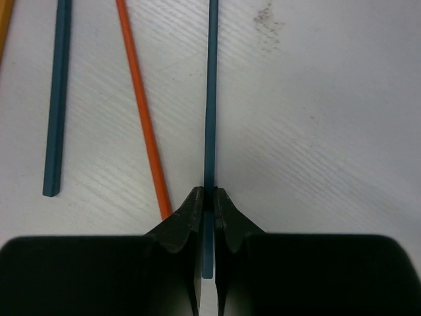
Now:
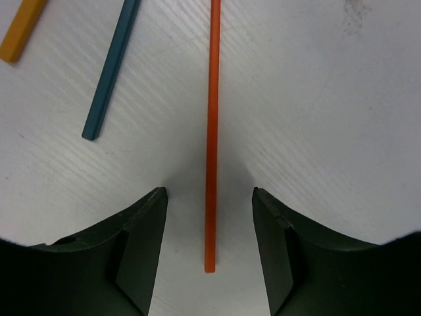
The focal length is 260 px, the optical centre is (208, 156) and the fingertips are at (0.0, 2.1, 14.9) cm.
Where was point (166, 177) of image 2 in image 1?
[126, 215]
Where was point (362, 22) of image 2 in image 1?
[278, 37]
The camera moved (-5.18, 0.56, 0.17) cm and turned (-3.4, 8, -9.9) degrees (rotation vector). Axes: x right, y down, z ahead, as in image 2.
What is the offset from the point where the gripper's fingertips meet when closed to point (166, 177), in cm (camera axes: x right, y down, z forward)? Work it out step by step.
Match in image 1: (126, 215)
Lens distortion: small
With the camera's turn undone = (126, 215) rotated by (3.4, -8, 9.9) degrees = (77, 183)
Shift in x = 77 - 166 = -89 px
Pixels from centre = 77 - 208 = -131 px
Depth = (focal length * move right - pixels from centre * move ahead) / shift = (260 * (-5.18) - (-131) * 0.17) / (-89) = (-1346.8 - (-22.27)) / (-89) = -1324.53 / (-89) = 14.9 cm
Right of the camera = (x - centre x) * depth / focal length = (166 - 208) * 14.9 / 260 = -2.4 cm
Down from the camera = (y - centre y) * depth / focal length = (177 - 156) * 14.9 / 260 = 1.2 cm
From the fingertips = (right, down, depth) - fingertips = (-2.4, 1.2, 14.9) - (0.0, 2.1, 14.9) = (-2.4, -0.9, 0.0) cm
Between the fingers? maybe
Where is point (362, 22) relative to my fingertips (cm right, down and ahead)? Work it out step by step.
Match in image 1: (278, 37)
Lens distortion: small
With the camera's turn undone = (278, 37) rotated by (3.4, -8, 9.9) degrees = (262, 33)
Shift in x = 262 - 362 = -100 px
Pixels from centre = 262 - 208 = 54 px
Depth = (focal length * move right - pixels from centre * move ahead) / shift = (260 * (-5.18) - 54 * 0.17) / (-100) = (-1346.8 - 9.18) / (-100) = -1355.98 / (-100) = 13.6 cm
Right of the camera ≈ 8.2 cm
Down from the camera ≈ -7.2 cm
From the fingertips = (right, down, depth) - fingertips = (8.2, -7.2, 13.6) - (0.0, 2.1, 14.9) = (8.2, -9.3, -1.3) cm
Between the fingers? no
